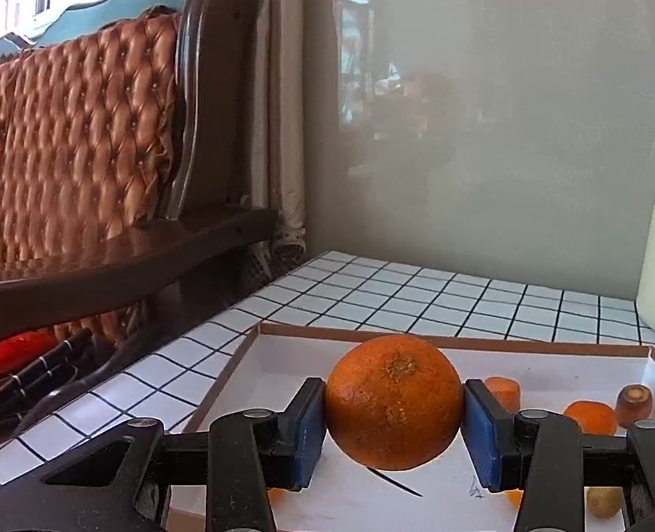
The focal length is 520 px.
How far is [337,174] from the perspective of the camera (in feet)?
2.51

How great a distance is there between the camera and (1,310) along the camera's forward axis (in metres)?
0.37

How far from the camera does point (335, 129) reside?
0.75 m

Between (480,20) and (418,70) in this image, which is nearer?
(480,20)

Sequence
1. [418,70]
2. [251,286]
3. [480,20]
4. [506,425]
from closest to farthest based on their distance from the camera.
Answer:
[506,425] < [480,20] < [418,70] < [251,286]

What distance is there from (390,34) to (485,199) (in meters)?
0.26

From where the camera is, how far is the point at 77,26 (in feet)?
2.58

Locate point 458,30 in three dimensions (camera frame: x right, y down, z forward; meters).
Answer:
(0.165, -0.310, 0.620)

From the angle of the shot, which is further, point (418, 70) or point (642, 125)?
point (418, 70)

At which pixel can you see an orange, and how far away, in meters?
(393, 400), 0.129 meters

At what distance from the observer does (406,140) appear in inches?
27.51

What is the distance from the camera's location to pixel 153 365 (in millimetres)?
445

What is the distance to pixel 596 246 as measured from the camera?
0.61 m

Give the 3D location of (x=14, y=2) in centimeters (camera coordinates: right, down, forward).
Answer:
(-114.4, -91.5, 143.9)

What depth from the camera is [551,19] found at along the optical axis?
0.56 meters

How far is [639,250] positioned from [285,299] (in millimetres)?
444

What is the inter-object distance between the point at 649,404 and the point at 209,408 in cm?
31.3

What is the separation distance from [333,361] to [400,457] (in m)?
0.29
